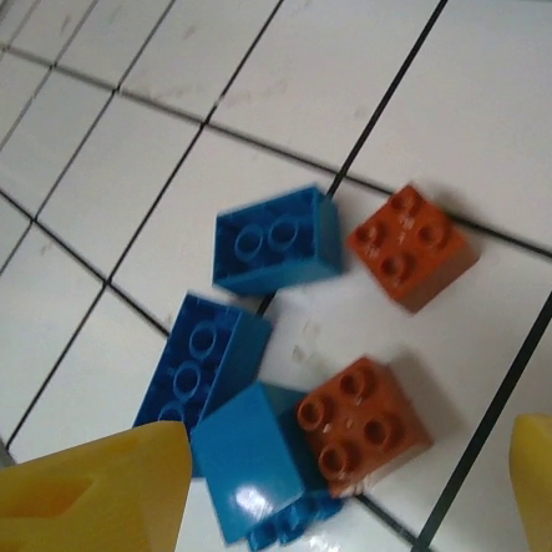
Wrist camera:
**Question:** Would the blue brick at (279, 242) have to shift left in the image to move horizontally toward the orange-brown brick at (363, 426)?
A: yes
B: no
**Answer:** B

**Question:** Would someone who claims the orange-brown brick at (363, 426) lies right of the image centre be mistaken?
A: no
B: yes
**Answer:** A

